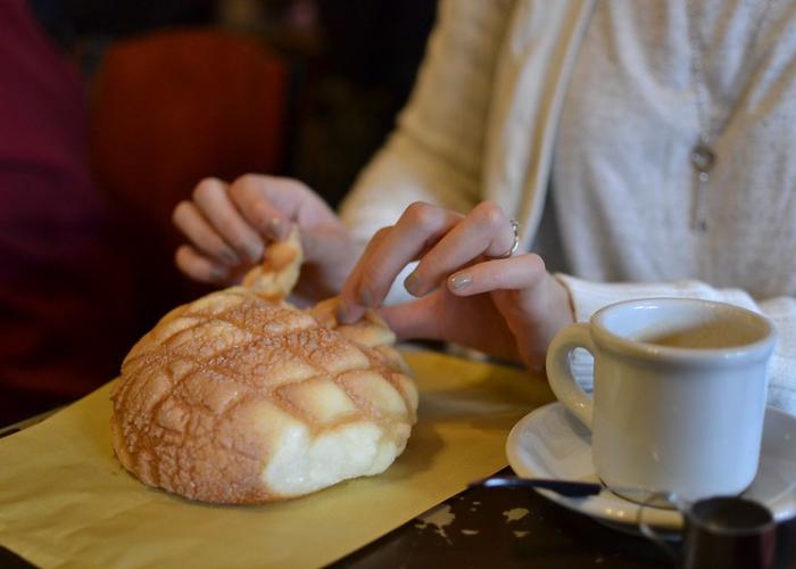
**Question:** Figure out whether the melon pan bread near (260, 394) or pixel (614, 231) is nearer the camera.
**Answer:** The melon pan bread near (260, 394) is closer.

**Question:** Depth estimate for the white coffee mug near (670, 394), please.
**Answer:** The camera is 58.2 centimetres from the white coffee mug near (670, 394).

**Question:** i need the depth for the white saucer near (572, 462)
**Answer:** 64.5 centimetres, roughly.

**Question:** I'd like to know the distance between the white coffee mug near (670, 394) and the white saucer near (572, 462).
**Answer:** Somewhere around 8.1 centimetres.

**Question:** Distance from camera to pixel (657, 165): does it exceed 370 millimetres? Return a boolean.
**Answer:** True

